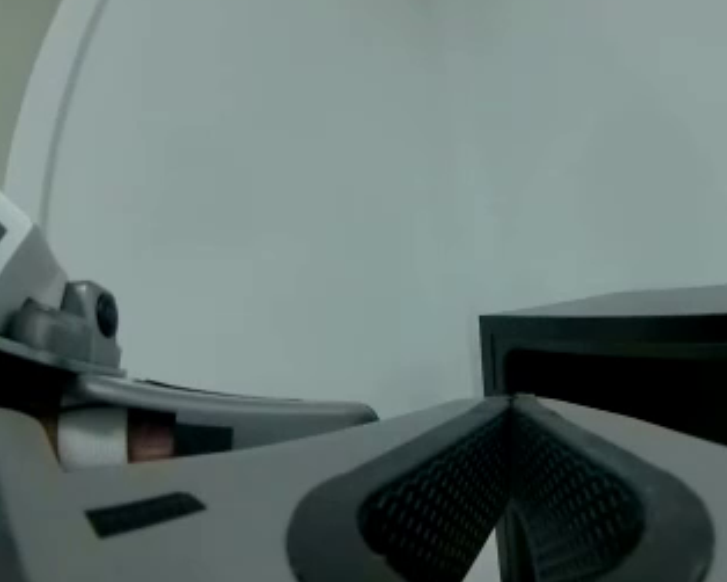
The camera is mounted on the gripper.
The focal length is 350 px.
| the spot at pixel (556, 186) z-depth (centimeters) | 62 |
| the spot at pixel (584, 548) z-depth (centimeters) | 6 |
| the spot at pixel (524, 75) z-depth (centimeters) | 67 |
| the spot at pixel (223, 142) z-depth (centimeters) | 73 |
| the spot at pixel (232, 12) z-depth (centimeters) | 73 |
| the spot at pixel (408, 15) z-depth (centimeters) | 92 |
